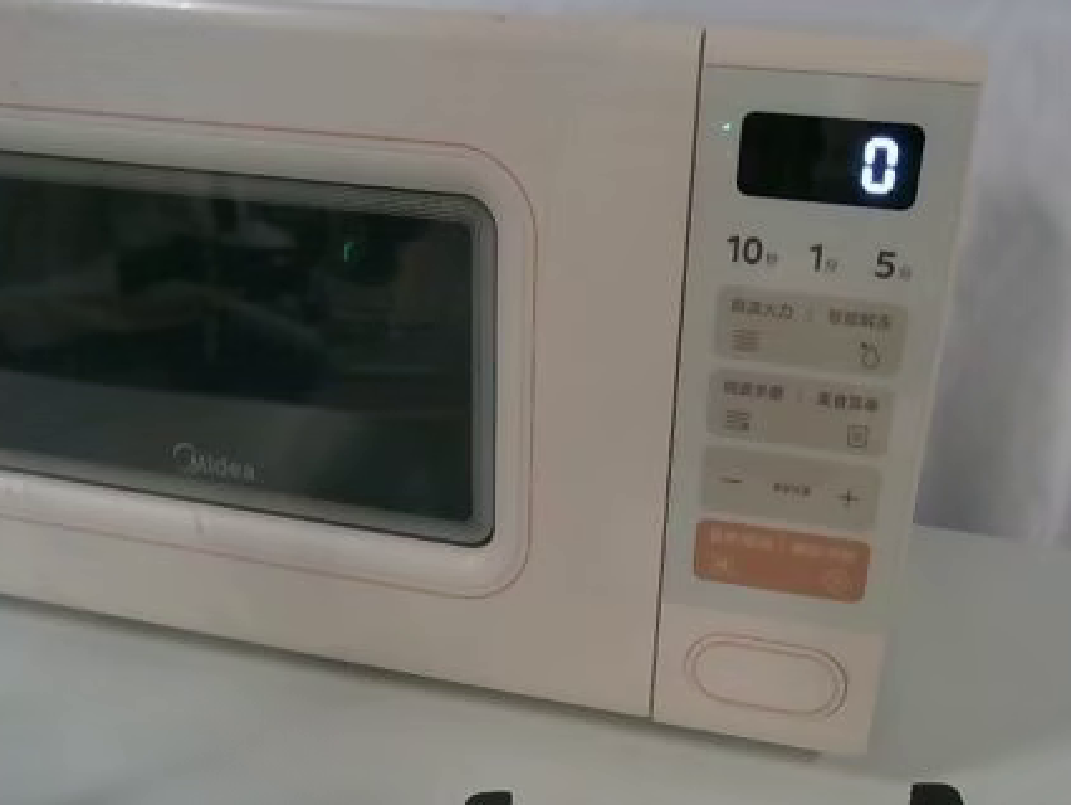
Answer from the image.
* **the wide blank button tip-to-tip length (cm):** 5.8
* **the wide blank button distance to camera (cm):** 35.7
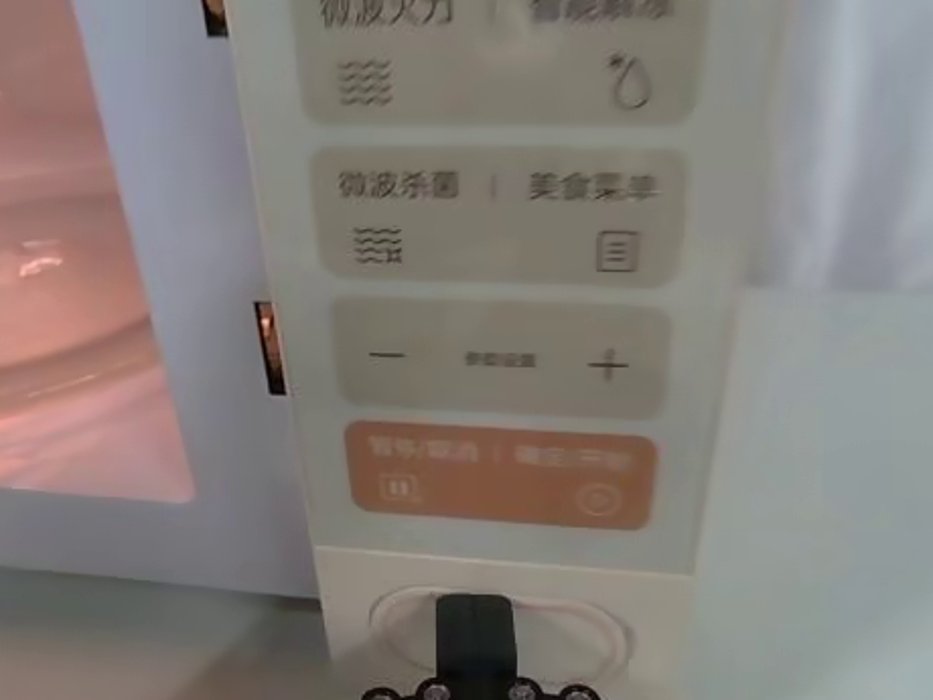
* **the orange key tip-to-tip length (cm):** 5.9
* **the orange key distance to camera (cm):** 15.5
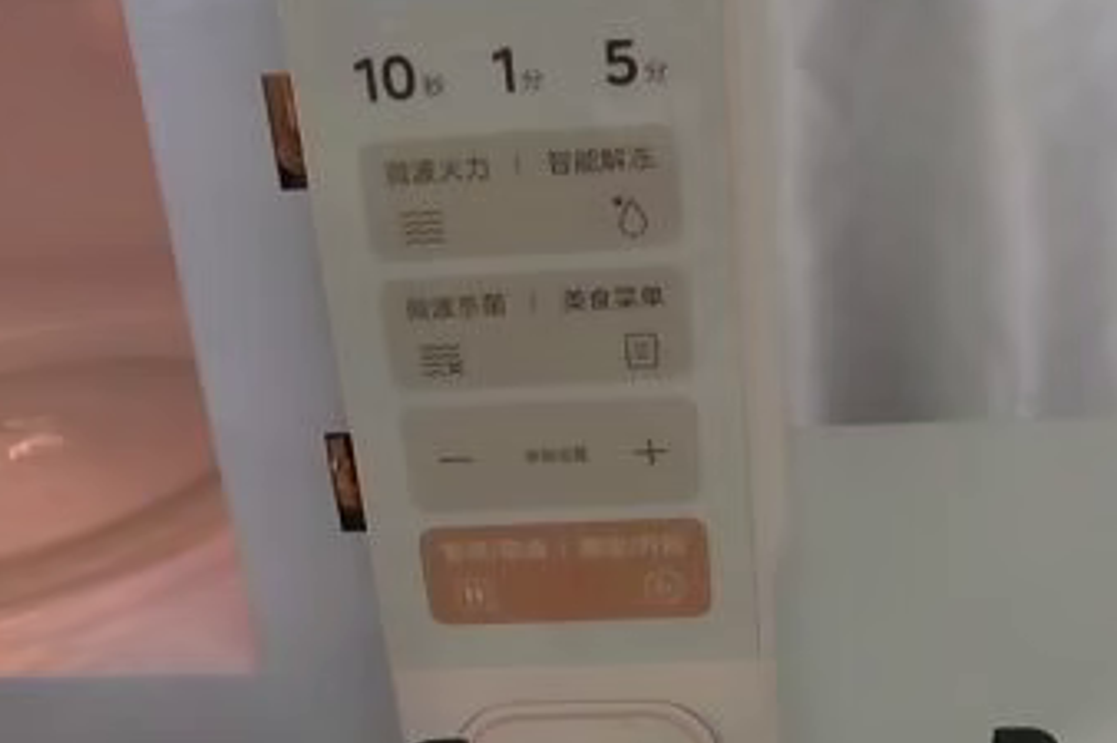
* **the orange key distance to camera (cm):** 26.8
